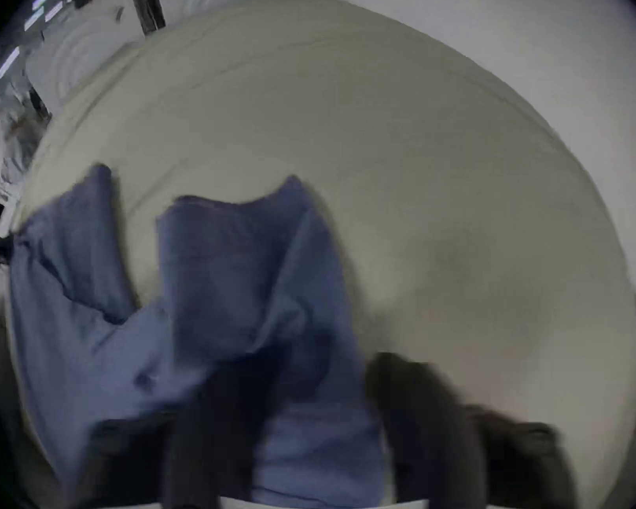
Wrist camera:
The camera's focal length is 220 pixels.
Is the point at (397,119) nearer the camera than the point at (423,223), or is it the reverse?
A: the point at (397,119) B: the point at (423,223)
B
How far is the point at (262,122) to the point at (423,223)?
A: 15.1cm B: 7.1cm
A
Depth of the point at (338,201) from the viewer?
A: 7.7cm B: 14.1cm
B
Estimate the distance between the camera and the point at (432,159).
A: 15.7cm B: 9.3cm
A
